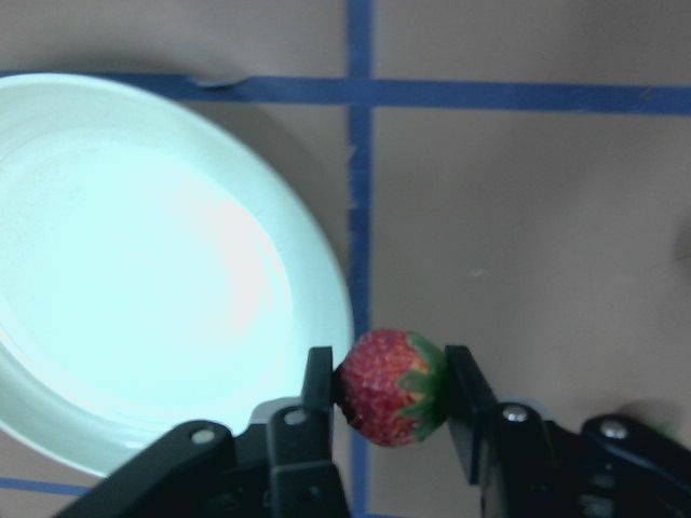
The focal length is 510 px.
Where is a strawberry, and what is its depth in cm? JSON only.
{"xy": [390, 387], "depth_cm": 12.9}
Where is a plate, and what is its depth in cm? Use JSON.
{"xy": [171, 281], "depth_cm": 22.3}
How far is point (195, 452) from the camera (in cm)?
10.0
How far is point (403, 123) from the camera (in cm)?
19.0
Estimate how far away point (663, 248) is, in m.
0.201
